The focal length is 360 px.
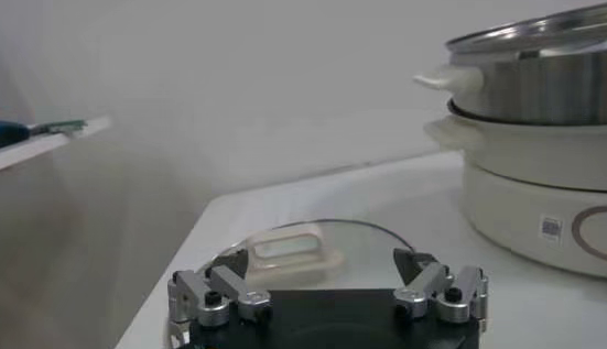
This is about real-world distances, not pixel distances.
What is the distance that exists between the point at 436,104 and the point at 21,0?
80.2 cm

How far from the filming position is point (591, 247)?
0.30m

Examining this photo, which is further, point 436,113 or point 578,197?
point 436,113

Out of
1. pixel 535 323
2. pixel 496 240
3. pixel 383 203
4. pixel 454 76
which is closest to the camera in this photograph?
pixel 535 323

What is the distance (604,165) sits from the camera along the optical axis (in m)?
0.28

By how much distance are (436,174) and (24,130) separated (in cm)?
64.8

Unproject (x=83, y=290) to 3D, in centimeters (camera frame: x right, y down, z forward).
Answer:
(-52.7, 27.6, 86.0)

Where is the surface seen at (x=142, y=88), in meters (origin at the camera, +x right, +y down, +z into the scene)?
(-0.315, -0.168, 0.703)

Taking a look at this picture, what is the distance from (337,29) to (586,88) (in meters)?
0.46

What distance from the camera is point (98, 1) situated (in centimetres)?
65.5

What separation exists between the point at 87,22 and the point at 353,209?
59.8 centimetres

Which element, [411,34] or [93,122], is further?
[411,34]

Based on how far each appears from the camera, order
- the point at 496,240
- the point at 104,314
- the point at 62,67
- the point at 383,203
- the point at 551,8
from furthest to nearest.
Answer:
the point at 104,314
the point at 62,67
the point at 551,8
the point at 383,203
the point at 496,240

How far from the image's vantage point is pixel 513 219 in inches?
13.91

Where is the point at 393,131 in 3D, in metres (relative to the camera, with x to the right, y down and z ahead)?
(0.177, -0.084, 0.711)

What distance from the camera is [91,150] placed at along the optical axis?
747 mm

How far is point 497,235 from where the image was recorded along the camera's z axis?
38.1 cm

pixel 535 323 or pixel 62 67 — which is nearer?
pixel 535 323

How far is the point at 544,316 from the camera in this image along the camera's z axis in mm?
302

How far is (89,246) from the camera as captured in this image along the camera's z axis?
2.693 feet

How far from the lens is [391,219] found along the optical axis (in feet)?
1.67

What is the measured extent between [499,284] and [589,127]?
6.42 inches

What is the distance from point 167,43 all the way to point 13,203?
1.673 feet
